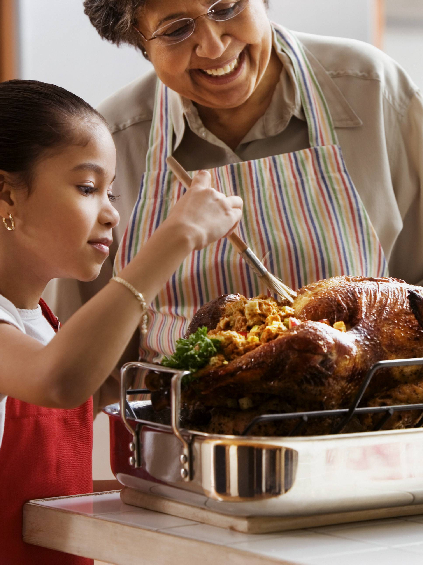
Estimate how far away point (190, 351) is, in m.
1.926
